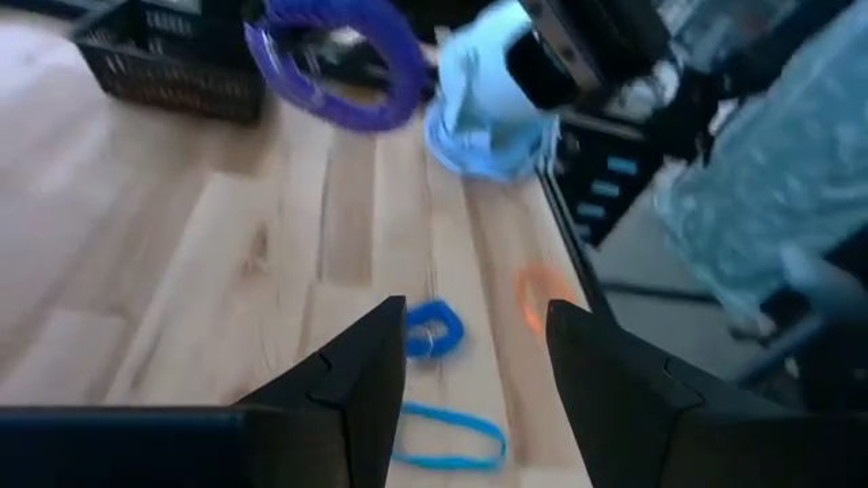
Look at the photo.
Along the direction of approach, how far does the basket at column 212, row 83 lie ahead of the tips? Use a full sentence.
In the pointing direction, the distance still to close between the jaws and the basket at column 212, row 83 is 306 mm.

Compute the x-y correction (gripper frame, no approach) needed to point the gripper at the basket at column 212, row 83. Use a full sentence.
The alignment correction needed for the basket at column 212, row 83 in the tool frame is 206 mm to the left and 60 mm up.

